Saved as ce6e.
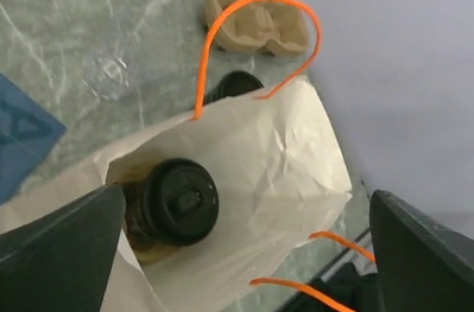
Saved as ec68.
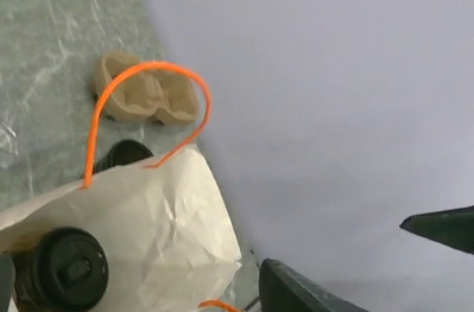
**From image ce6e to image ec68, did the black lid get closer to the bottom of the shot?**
yes

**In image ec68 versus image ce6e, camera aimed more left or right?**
right

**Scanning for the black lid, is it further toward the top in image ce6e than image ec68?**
yes

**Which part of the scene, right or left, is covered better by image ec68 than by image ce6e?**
right

